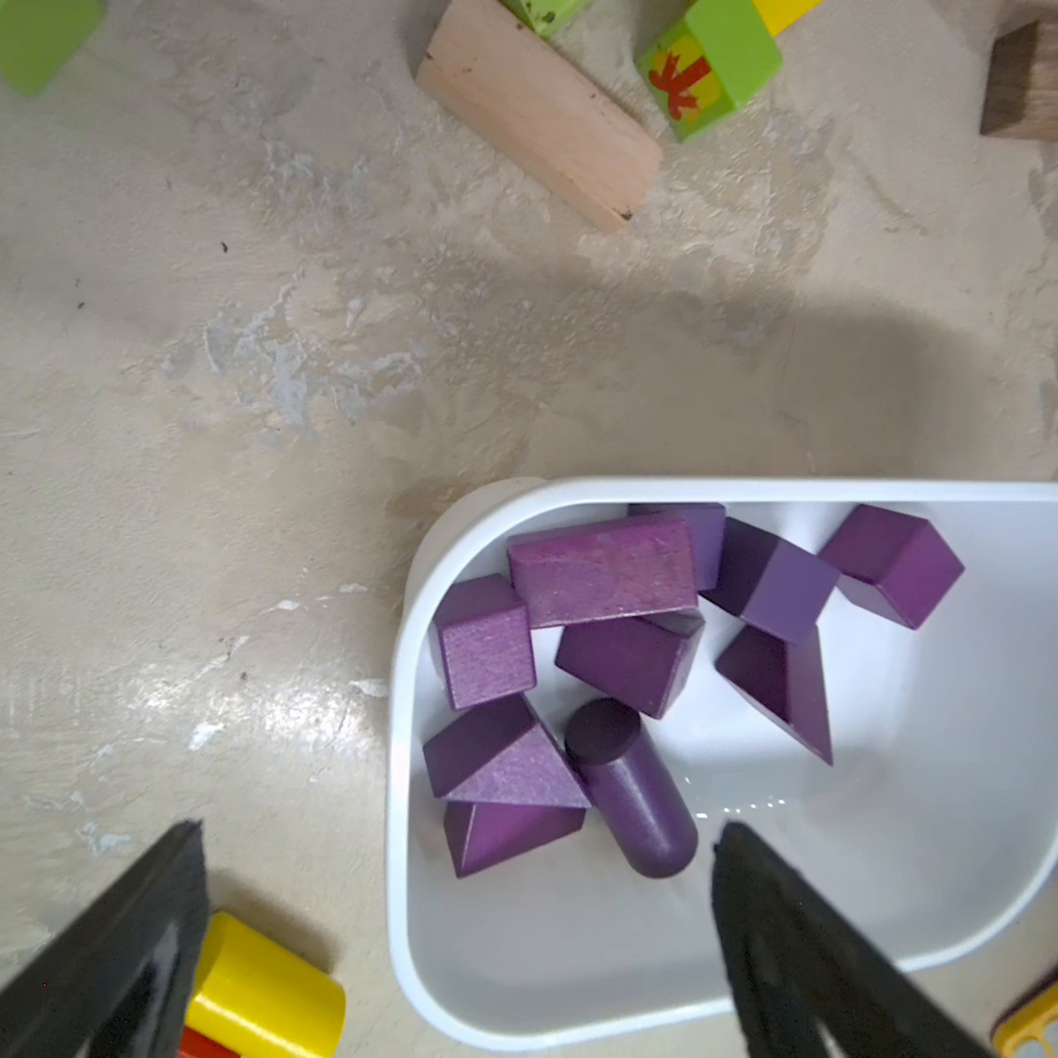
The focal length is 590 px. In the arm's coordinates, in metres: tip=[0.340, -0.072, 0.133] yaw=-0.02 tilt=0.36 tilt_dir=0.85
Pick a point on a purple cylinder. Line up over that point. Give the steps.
Purple cylinder: at (611, 751)
Where the gripper would land: (414, 691)
Gap right in the picture ≈ 0.074 m
Gap up in the picture ≈ -0.049 m
Picture right, in the arm's axes = (cos(yaw), sin(yaw)) = (cos(-0.02), sin(-0.02)) = (1.000, -0.020)
Picture up, in the arm's axes = (-sin(yaw), cos(yaw)) = (0.020, 1.000)
Move = gap right × picture right + gap up × picture up = 0.074 × (1.000, -0.020) + (-0.049) × (0.020, 1.000) = (0.073, -0.050) m
Goal = tip + move = (0.340, -0.072) + (0.073, -0.050) = (0.413, -0.122) m
Distance to move = √(0.073² + (-0.050)²) = 0.088 m
Lined up to begin with (within 0.02 m)? 0.088 ≥ 0.02, so no
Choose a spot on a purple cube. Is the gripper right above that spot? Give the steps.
Purple cube: at (899, 567)
Where the gripper would land: (414, 691)
Gap right in the picture ≈ 0.181 m
Gap up in the picture ≈ 0.009 m
Picture right, in the arm's axes = (cos(yaw), sin(yaw)) = (cos(-0.02), sin(-0.02)) = (1.000, -0.020)
Picture up, in the arm's axes = (-sin(yaw), cos(yaw)) = (0.020, 1.000)
Move = gap right × picture right + gap up × picture up = 0.181 × (1.000, -0.020) + 0.009 × (0.020, 1.000) = (0.181, 0.005) m
Goal = tip + move = (0.340, -0.072) + (0.181, 0.005) = (0.521, -0.067) m
Distance to move = √(0.181² + 0.005²) = 0.181 m
Lined up (within 0.02 m)? 0.181 ≥ 0.02, so no
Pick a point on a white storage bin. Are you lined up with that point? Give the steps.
White storage bin: at (553, 949)
Where the gripper would land: (414, 691)
Gap right in the picture ≈ 0.052 m
Gap up in the picture ≈ -0.115 m
Picture right, in the arm's axes = (cos(yaw), sin(yaw)) = (cos(-0.02), sin(-0.02)) = (1.000, -0.020)
Picture up, in the arm's axes = (-sin(yaw), cos(yaw)) = (0.020, 1.000)
Move = gap right × picture right + gap up × picture up = 0.052 × (1.000, -0.020) + (-0.115) × (0.020, 1.000) = (0.050, -0.116) m
Goal = tip + move = (0.340, -0.072) + (0.050, -0.116) = (0.390, -0.188) m
Distance to move = √(0.050² + (-0.116)²) = 0.126 m
Lined up (within 0.02 m)? 0.126 ≥ 0.02, so no
